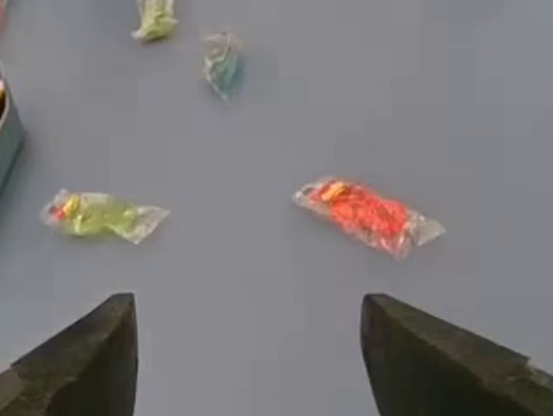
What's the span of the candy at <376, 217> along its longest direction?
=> 7.6 cm.
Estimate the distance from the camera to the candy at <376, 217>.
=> 32.2 cm.
